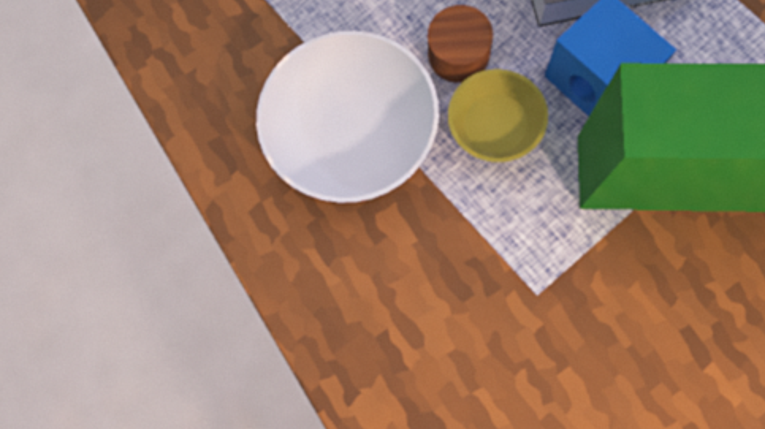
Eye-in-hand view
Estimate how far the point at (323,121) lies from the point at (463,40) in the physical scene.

13.6 centimeters.

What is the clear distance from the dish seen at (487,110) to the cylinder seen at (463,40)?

0.6 centimeters.

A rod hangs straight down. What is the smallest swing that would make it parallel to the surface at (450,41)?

90°.

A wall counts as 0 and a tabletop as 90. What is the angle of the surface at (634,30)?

90°.

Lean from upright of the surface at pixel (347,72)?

52°.

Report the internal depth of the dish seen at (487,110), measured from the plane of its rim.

1.6 centimeters.

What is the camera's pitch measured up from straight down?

16°.

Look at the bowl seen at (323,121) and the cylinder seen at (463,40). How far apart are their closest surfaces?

1.8 centimeters.

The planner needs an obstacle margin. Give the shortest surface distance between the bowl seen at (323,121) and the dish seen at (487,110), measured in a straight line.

1.4 centimeters.

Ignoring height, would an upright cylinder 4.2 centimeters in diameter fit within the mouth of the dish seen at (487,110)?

Yes.

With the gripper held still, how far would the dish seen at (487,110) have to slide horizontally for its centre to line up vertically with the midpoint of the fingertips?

23.2 centimeters.

